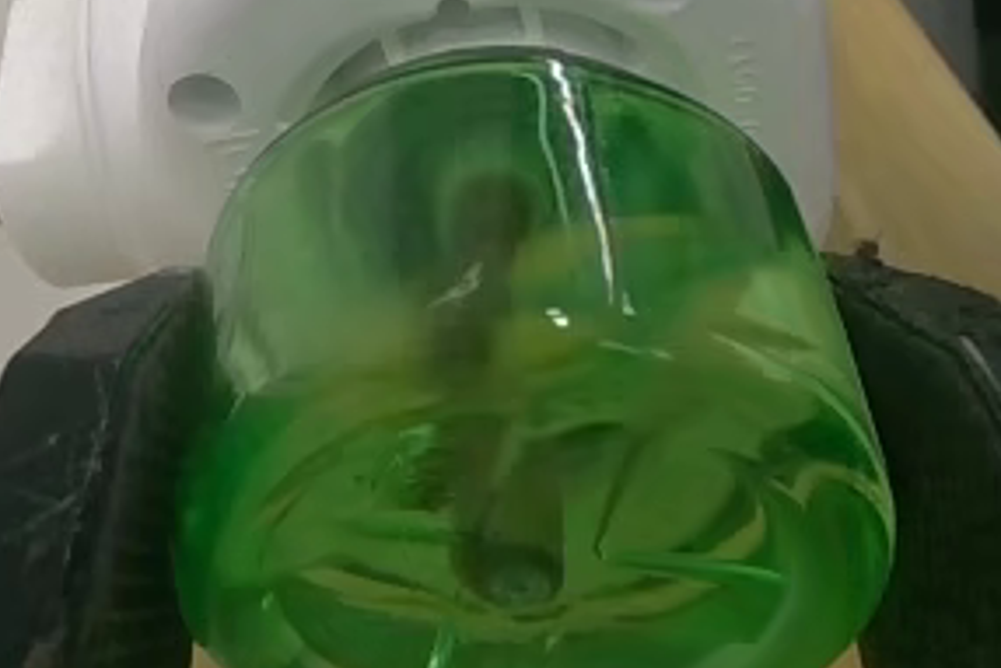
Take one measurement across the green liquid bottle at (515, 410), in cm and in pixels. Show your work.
Physical size ≈ 3.6 cm
Edges: (218, 410), (862, 410)
Apparent size = 862 − 218 = 644 px
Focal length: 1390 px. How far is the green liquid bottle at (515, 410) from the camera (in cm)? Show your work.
Depth = focal length × physical size / apparent size = 1390 × 3.6 / 644 = 7.8 cm
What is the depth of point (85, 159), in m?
0.117
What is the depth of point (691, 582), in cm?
8.0
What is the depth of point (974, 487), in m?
0.071
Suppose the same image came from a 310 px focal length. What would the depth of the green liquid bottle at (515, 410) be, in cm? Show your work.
Depth = focal length × physical size / apparent size = 310 × 3.6 / 644 = 1.7 cm
